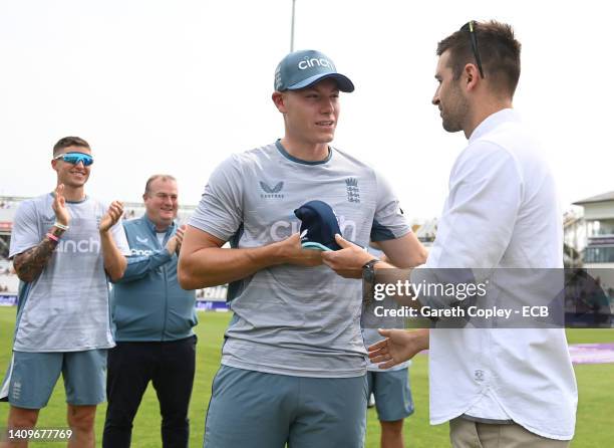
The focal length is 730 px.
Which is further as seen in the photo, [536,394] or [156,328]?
[156,328]

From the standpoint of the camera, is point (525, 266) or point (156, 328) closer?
point (525, 266)

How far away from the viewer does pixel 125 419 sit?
227 inches

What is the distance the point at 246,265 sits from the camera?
9.77 ft

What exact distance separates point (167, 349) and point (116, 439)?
2.66 ft

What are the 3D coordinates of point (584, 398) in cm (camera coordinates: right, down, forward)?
(393, 246, 1027)

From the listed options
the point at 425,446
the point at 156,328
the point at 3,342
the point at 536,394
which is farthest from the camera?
the point at 3,342

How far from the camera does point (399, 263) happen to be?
3.36 m

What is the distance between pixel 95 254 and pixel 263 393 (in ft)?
10.7

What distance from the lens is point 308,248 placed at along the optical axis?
9.30ft

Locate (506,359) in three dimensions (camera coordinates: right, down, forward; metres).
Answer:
(0.63, 0.43, 2.31)

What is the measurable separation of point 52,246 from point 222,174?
2856 mm

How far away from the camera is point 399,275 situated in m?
2.57

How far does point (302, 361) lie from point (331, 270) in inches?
15.5

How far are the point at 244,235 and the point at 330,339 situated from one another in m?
0.58

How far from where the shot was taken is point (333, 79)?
3207mm

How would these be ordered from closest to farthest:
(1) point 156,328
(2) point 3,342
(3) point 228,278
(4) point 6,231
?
1. (3) point 228,278
2. (1) point 156,328
3. (2) point 3,342
4. (4) point 6,231

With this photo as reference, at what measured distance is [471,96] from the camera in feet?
8.39

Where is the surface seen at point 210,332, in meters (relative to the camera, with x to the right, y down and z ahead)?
(-2.78, 3.12, 20.83)

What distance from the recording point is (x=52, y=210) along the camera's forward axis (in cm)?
575

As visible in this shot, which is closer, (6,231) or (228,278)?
(228,278)

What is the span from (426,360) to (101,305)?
1030 cm

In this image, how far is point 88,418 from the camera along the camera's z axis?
223 inches
